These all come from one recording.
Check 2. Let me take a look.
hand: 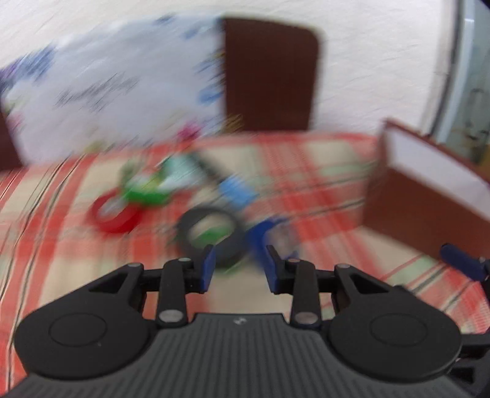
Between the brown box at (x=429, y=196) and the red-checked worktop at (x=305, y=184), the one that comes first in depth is the brown box.
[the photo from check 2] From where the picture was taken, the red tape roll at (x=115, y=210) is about 249 mm away.
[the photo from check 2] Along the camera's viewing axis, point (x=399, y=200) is 211 mm out.
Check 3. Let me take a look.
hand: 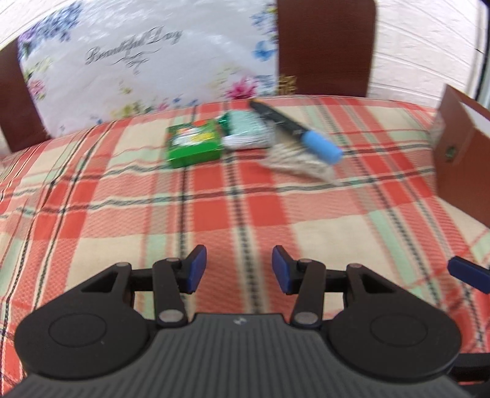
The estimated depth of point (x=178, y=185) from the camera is 217 mm.
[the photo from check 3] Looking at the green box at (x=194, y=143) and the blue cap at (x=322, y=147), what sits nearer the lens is the blue cap.
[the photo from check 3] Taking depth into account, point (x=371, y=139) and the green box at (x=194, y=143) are 230 mm apart.
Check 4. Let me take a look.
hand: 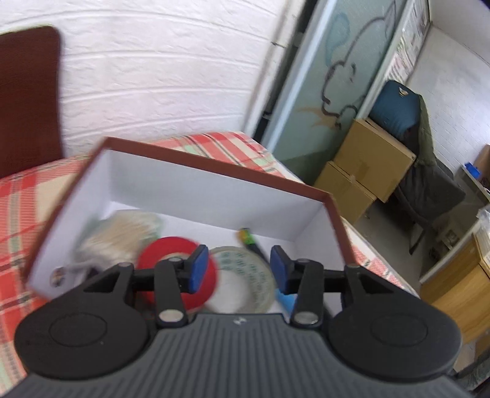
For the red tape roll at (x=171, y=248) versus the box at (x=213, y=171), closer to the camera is the red tape roll.
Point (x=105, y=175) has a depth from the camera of 229 mm.
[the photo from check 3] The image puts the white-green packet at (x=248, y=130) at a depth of 234 mm.
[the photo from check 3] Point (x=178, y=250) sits 169 mm from the camera.
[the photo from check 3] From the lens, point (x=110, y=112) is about 344 mm away.
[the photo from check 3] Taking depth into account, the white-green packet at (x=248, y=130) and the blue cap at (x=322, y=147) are 80 mm apart.
